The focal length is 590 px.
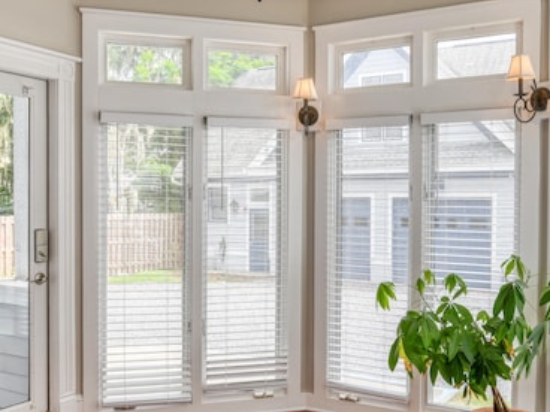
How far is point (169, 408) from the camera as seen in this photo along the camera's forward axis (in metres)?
3.90

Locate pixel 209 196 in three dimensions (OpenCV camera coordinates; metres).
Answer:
(-0.43, -0.06, 3.95)

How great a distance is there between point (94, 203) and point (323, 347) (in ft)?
5.88

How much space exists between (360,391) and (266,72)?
7.45 ft

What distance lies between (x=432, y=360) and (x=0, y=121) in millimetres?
2791

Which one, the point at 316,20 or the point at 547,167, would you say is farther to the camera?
the point at 316,20

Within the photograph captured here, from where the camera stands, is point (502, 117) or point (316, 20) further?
point (316, 20)

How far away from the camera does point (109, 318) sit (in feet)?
12.6

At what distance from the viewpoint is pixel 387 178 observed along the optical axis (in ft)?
12.6

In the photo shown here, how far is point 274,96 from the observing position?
4.05 m

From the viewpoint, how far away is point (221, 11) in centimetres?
398

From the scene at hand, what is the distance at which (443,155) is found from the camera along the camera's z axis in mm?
3638

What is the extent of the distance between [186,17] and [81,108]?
90 cm

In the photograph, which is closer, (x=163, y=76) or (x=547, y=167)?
(x=547, y=167)

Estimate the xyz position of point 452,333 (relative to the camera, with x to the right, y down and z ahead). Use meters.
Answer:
(0.93, 0.67, 3.07)

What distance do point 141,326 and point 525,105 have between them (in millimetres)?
2715

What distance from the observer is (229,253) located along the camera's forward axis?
3998mm

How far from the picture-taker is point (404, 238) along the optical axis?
3782mm

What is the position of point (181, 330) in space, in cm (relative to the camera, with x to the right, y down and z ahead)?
(-61, 82, 391)

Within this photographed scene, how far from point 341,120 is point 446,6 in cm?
96

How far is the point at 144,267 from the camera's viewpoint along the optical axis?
3.87m
